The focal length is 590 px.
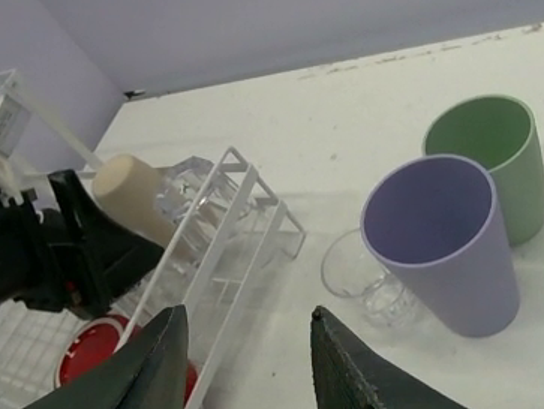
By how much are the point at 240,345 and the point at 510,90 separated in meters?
0.354

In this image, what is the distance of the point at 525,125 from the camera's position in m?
0.422

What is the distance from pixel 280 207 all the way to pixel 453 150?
0.569 feet

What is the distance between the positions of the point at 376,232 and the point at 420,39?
0.406 metres

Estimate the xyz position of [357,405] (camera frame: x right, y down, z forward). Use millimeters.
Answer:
(12, 29, 85)

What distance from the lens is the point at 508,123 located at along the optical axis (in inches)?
17.39

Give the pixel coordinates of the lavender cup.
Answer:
(442,246)

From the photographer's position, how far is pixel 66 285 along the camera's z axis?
411mm

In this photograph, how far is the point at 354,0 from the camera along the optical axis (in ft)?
2.337

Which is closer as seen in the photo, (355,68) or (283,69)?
(355,68)

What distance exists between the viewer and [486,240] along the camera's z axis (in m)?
0.349

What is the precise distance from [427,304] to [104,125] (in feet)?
2.448

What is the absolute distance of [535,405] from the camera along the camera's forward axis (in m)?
0.390

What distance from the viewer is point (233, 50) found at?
85.6 cm

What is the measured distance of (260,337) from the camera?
0.546 metres

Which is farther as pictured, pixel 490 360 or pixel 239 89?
pixel 239 89

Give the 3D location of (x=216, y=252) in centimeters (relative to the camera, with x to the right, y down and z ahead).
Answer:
(-4.7, 4.1, 49.6)

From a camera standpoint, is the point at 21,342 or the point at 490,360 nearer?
the point at 490,360
